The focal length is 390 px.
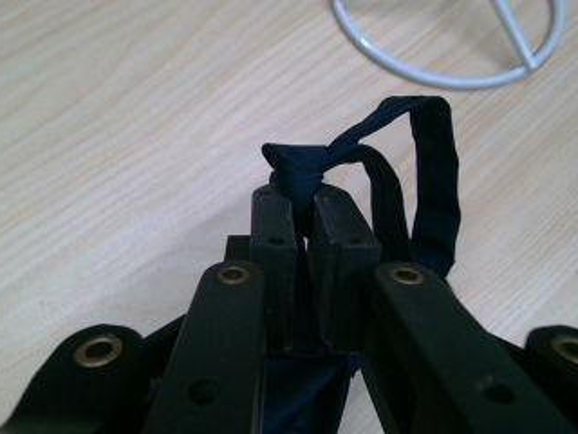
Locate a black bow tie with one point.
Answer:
(304,167)

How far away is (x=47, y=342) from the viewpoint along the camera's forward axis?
0.159m

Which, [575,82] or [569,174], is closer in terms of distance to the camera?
[569,174]

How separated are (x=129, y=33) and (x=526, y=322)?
24.8cm

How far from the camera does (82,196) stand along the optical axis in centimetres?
18.1

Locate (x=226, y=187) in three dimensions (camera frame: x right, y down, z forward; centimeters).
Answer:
(-3.0, -1.4, 18.8)

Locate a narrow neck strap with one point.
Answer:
(434,170)

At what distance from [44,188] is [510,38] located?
25.2 cm

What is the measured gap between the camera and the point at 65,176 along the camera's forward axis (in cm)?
18.4

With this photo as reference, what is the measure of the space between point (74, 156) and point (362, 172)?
142 millimetres

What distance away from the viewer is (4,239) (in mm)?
172

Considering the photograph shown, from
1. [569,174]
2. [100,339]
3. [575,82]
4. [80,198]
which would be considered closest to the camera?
[100,339]

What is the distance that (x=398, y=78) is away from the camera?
0.710ft

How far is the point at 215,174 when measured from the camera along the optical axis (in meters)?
0.190

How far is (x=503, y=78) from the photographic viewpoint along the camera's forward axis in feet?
0.705

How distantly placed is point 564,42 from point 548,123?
6.0 cm

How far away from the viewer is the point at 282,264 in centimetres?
8.4

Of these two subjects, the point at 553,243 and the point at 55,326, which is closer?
the point at 55,326

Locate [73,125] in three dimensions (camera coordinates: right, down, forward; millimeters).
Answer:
(-110, -46, 194)
